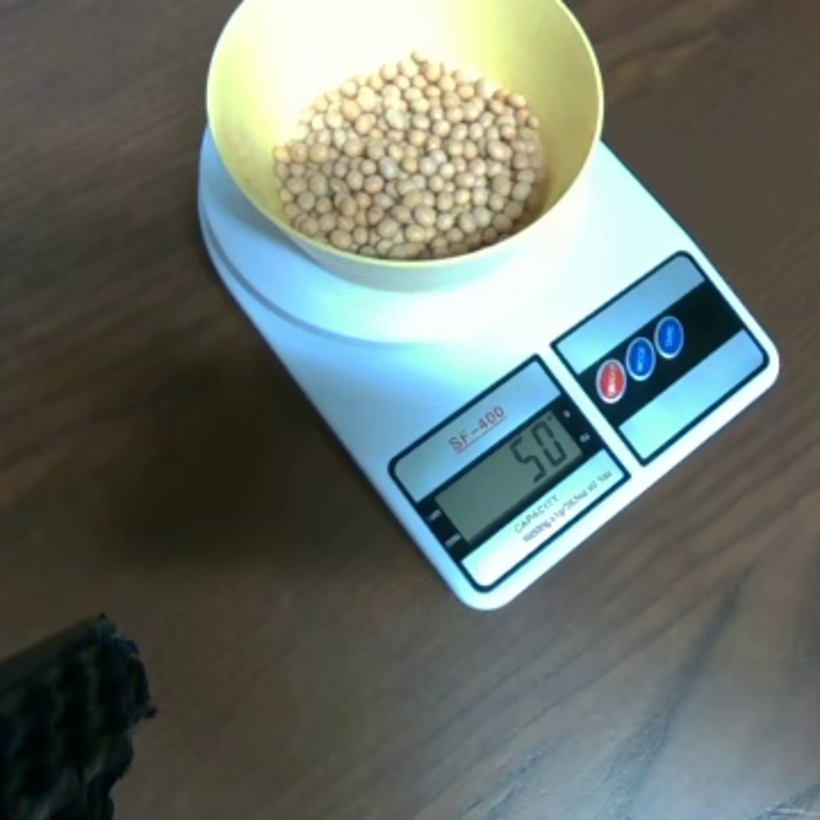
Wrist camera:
Looking at this frame, how far are the fingertips from the white scale located at (x=520, y=390) (centimeters)? Roughly is fine.
Answer:
Approximately 17 centimeters.
Check the distance from my fingertips to the pale yellow bowl located at (x=297, y=44). Measure in centimeters. Roughly is fine.
Answer:
roughly 23 centimeters
